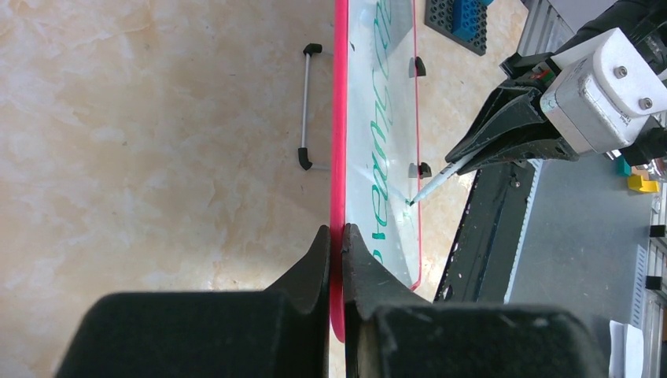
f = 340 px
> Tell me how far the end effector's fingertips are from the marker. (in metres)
about 0.205 meters
